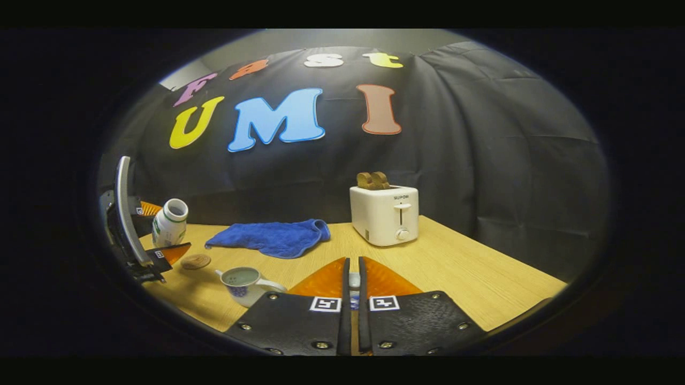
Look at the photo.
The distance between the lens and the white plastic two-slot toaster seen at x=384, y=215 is thirty-six centimetres.
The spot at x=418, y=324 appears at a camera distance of five centimetres.
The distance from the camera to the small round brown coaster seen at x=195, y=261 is thirty centimetres.
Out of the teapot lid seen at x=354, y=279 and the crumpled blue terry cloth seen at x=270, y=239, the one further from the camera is the crumpled blue terry cloth.
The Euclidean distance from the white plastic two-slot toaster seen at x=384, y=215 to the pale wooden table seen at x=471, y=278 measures twenty-three centimetres.
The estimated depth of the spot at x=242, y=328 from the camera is five centimetres.
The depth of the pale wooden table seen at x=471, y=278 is twenty centimetres.
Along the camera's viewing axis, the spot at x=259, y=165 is fifty-five centimetres out.
